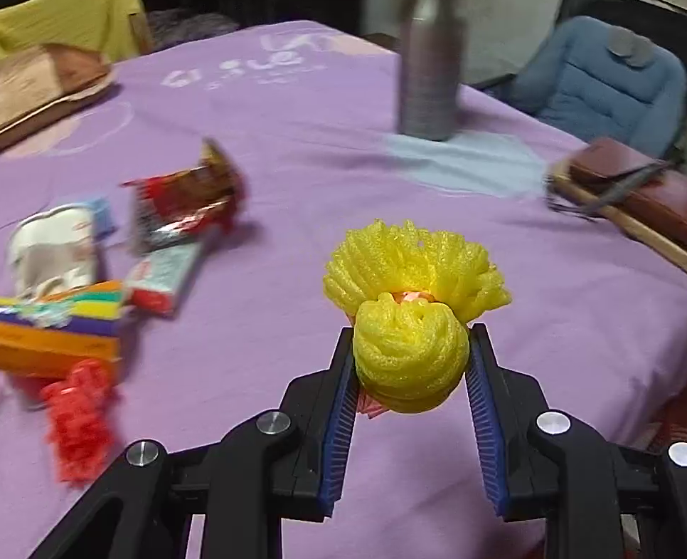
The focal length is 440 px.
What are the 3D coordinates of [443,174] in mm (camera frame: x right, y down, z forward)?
(94, -99, 400)

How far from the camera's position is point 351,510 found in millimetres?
195

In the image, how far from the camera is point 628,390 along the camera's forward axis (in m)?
0.22

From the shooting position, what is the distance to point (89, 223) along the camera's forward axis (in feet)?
1.03

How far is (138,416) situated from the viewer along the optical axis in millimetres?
238

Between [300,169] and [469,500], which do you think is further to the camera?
[300,169]

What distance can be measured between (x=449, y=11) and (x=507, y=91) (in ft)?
2.61

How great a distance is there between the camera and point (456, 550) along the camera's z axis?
0.17m

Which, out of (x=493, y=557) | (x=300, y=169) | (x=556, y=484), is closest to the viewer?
(x=556, y=484)

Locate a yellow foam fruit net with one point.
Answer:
[412, 305]

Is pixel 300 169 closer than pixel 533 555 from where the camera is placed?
No

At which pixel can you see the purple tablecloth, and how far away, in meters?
[272,201], 0.382 meters

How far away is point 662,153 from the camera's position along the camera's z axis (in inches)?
29.16

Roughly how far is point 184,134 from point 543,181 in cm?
41.0

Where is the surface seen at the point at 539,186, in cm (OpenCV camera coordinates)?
(18.3, -8.6, 37.6)

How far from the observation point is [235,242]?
0.35 meters

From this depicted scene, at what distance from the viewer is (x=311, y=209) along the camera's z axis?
371 mm

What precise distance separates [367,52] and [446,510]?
68.2cm

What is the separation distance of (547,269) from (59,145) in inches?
24.49
